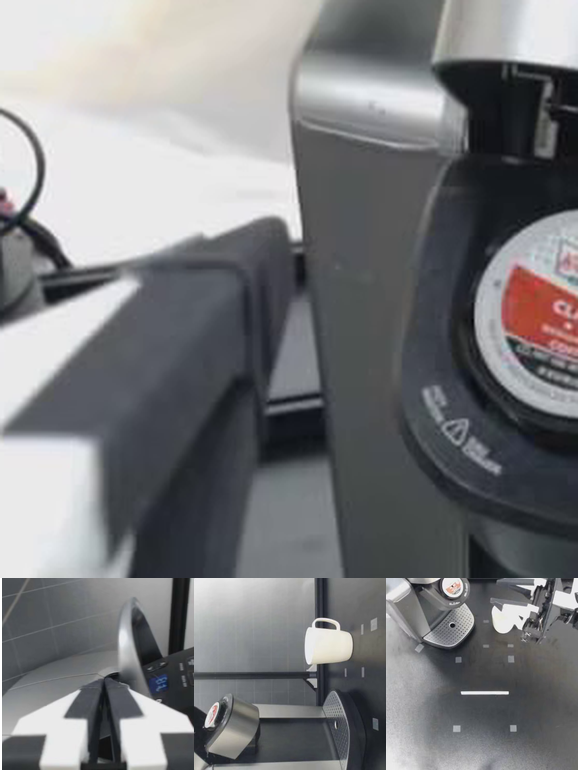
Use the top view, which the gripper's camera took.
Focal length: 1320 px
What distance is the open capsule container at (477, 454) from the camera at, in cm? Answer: I'd estimate 28.9cm.
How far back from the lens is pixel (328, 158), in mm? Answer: Roughly 390mm.
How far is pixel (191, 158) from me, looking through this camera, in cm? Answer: It's about 102.6cm away.
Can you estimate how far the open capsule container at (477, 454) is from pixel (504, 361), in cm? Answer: Around 2.2cm, point to point.
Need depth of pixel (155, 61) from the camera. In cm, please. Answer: 104.2cm or so.
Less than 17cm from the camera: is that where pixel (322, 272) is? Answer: no
